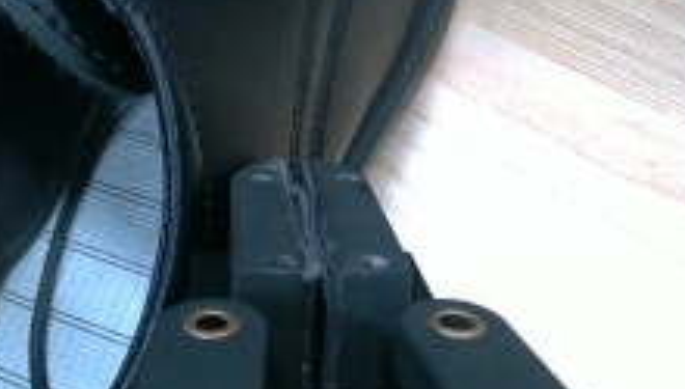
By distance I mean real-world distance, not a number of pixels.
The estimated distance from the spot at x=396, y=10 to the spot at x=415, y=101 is 1.0 inches.
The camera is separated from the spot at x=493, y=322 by 3.0 inches.
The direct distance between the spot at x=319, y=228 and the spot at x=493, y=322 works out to 1.0 inches.
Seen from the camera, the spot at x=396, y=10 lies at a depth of 6.7 inches.
